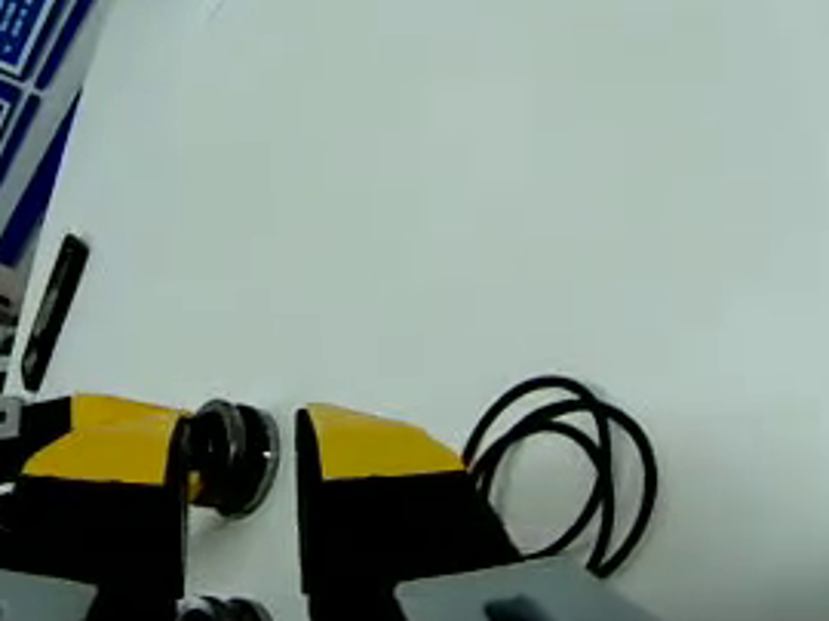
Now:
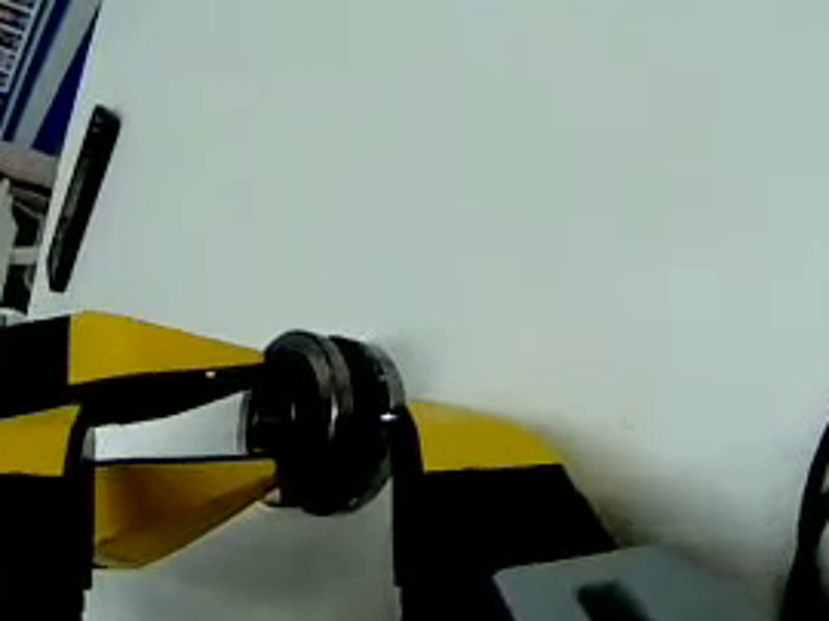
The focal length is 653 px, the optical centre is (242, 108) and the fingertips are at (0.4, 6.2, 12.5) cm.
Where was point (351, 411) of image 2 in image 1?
[244, 449]
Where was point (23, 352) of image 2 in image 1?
[40, 421]
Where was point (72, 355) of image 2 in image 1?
[73, 422]
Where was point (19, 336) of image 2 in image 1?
[37, 411]
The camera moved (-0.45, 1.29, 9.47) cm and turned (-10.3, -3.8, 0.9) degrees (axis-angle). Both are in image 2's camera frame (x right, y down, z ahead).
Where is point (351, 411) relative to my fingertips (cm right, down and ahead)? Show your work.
Match in image 1: (244, 449)
Lens distortion: too large to triangulate
Depth by eye: about 12.0 cm
Right of the camera: about 2.2 cm
Down from the camera: about 6.1 cm
From the fingertips = (right, down, depth) - fingertips = (2.2, 6.1, 12.0) - (0.4, 6.2, 12.5) = (1.8, -0.1, -0.5) cm
If I closed now, would that point be between the fingertips? yes
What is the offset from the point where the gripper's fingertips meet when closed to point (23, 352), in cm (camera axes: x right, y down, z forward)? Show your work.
Match in image 1: (40, 421)
Lens distortion: too large to triangulate
Depth by eye: about 14.9 cm
Right of the camera: about -5.5 cm
Down from the camera: about 6.1 cm
From the fingertips = (right, down, depth) - fingertips = (-5.5, 6.1, 14.9) - (0.4, 6.2, 12.5) = (-5.9, -0.1, 2.4) cm
If I closed now, would that point be between the fingertips? no
